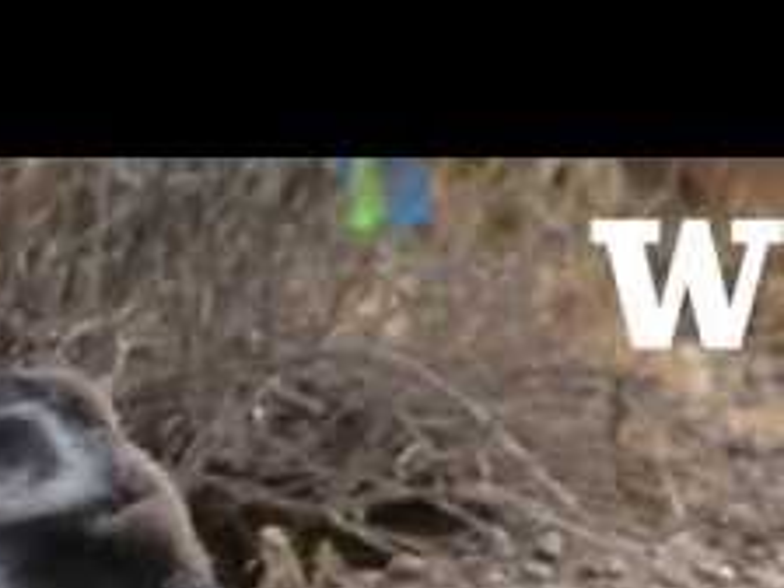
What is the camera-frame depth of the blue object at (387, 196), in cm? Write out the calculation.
Opposite edges: (343, 195), (435, 195)
Actual size across the line of sight ≈ 21.1 cm
Size in pixels = 435 - 343 = 92 px
Focal length ≈ 6830 px
Depth = focal length * actual size / size in pixels = 6830 * 21.1 / 92 = 1566.4 cm
